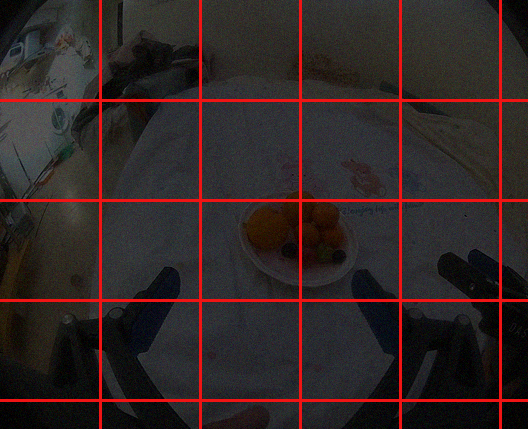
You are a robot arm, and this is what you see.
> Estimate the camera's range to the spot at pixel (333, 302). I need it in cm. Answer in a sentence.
The spot at pixel (333, 302) sits about 25.6cm away.
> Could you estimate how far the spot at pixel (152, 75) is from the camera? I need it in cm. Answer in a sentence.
That's 40.1cm.
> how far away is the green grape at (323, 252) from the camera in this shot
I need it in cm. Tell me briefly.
Roughly 29.2cm.
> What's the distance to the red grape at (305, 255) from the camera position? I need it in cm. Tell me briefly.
Estimated at 28.7cm.
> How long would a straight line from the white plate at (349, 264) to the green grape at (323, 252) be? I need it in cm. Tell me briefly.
Approximately 4.5cm.
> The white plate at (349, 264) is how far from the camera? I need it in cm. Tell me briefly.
Roughly 27.8cm.
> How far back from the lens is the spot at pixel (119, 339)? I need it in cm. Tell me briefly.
About 4.6cm from the camera.
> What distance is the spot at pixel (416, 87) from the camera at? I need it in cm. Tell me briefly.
Close to 97.7cm.
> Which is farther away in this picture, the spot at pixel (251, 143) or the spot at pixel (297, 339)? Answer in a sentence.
I think the spot at pixel (251, 143).
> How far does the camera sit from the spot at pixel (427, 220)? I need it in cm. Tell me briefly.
36.9cm or so.
